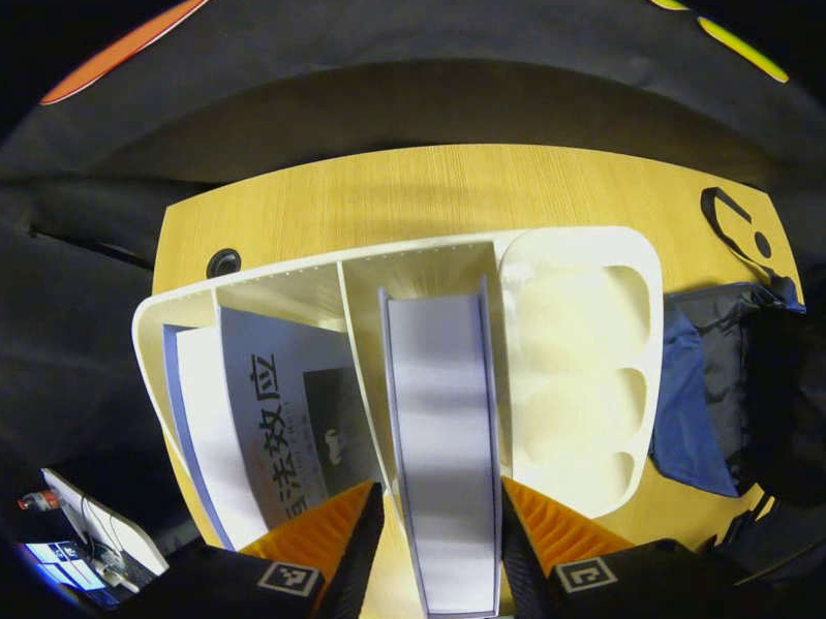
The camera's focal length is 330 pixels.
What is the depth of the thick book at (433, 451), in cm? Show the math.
True size ≈ 3.9 cm
Edge pixels: (395, 455), (497, 445)
Size in pixels = √((497 − 395)² + (455 − 445)²) = 102 px
Depth = focal length × true size / size in pixels = 330 × 3.9 / 102 = 12.6 cm
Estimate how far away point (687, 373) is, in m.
0.32
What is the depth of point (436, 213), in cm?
31.0
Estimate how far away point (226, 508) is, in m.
0.10
